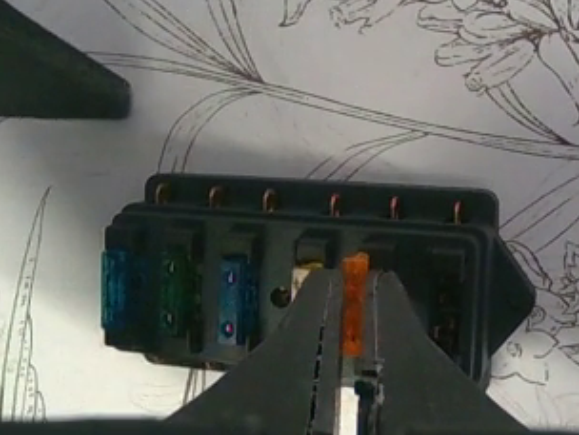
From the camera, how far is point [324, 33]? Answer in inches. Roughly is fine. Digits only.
8

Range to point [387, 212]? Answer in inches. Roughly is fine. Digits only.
7

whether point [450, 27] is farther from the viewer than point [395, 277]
Yes.

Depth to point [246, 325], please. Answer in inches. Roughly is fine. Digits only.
7

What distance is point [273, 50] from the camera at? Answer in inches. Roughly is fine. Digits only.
8

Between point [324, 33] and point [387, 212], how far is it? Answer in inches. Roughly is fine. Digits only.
2

